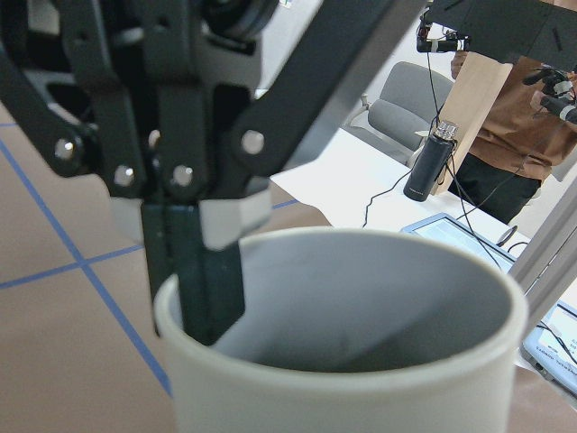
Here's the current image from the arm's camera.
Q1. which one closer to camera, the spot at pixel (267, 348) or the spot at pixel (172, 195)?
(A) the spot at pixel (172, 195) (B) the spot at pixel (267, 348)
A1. (A) the spot at pixel (172, 195)

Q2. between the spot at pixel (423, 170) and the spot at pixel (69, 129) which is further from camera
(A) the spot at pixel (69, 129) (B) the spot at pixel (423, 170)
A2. (B) the spot at pixel (423, 170)

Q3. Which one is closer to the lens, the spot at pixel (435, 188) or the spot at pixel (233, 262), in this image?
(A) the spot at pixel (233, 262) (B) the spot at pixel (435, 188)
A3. (A) the spot at pixel (233, 262)

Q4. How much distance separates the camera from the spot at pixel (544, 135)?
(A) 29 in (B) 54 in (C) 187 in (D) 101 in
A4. (B) 54 in

